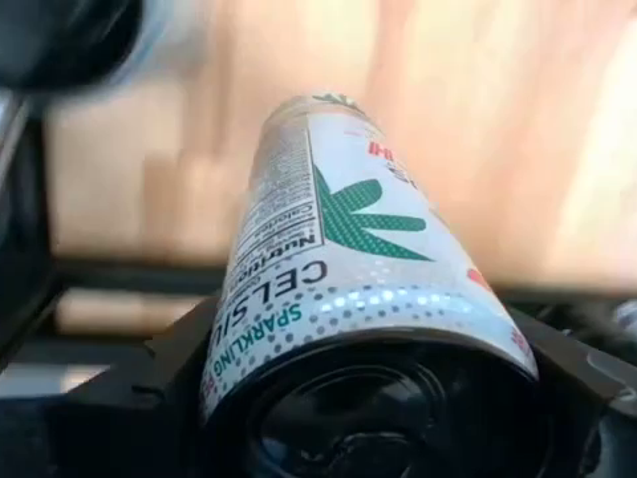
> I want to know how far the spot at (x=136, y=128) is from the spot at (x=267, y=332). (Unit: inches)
approximately 8.8 in
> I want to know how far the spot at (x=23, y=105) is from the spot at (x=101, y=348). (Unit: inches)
approximately 6.1 in
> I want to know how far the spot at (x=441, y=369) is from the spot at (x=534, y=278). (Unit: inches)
approximately 11.8 in
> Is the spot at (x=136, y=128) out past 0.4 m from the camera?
no
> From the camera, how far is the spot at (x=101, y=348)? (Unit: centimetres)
approximately 28.2 cm
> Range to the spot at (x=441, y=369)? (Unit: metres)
approximately 0.064 m
